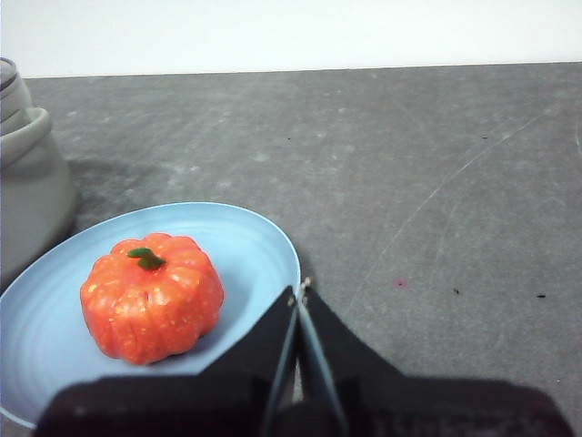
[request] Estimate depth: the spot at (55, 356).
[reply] 10.2 in
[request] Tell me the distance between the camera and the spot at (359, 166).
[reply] 17.1 in
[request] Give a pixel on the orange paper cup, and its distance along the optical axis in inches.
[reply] Not visible
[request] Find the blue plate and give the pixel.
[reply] (246, 247)
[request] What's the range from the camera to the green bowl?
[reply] Green bowl not visible
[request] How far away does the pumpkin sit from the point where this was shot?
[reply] 8.8 in
